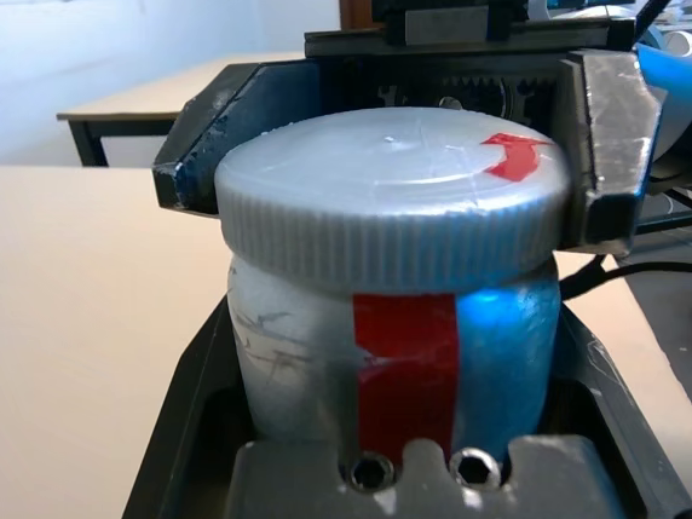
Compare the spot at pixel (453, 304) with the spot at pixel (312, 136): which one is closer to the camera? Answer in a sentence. Between the spot at pixel (453, 304) and the spot at pixel (312, 136), the one more in the foreground is the spot at pixel (453, 304).
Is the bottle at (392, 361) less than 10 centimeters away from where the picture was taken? yes
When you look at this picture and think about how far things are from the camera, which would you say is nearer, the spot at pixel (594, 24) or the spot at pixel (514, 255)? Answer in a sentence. Looking at the spot at pixel (594, 24) and the spot at pixel (514, 255), the camera sits closer to the spot at pixel (514, 255).
